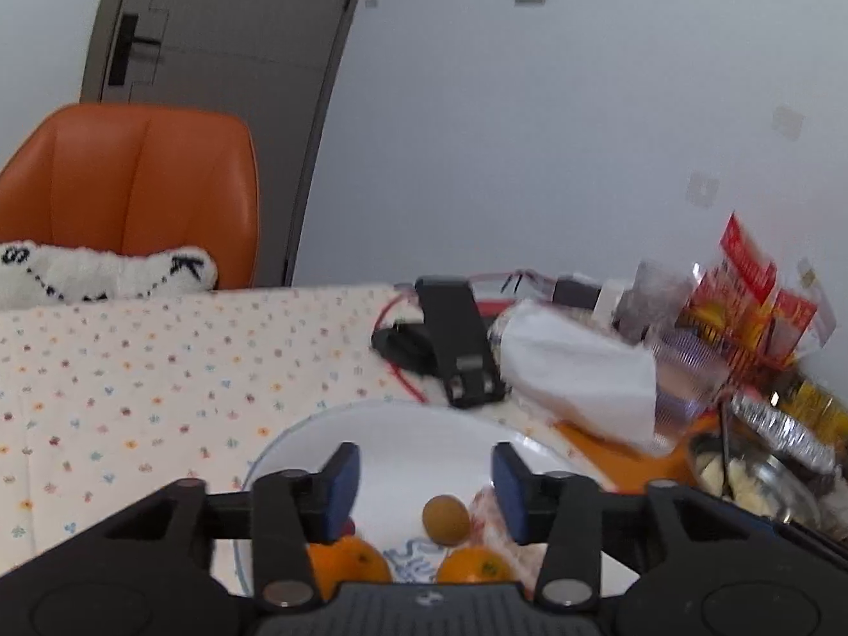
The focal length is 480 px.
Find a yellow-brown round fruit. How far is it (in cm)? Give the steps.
Pixel: (445, 517)
Edge pixels: (423, 525), (468, 516)
Size in pixels = √((468 - 423)² + (525 - 516)²) = 46 px
Actual size ≈ 2.4 cm
Distance from the camera = focal length · actual size / size in pixels = 480 · 2.4 / 46 = 25.0 cm
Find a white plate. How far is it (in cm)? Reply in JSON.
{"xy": [420, 454], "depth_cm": 28.7}
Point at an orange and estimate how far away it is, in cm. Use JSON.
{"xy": [466, 563], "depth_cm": 20.1}
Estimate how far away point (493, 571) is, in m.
0.198
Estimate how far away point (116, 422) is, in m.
0.253
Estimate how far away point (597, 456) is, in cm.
37.4
